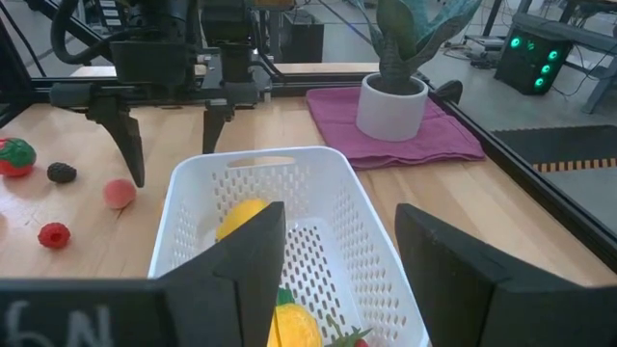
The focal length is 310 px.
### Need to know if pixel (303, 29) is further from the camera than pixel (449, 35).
yes

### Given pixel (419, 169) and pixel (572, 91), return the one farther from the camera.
pixel (572, 91)

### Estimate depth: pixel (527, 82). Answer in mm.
2897 mm

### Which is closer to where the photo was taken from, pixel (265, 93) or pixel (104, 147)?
pixel (104, 147)

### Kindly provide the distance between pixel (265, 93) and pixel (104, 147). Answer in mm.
269 mm

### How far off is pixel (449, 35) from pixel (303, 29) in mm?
2107 mm

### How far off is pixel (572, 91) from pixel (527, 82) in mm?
500 mm

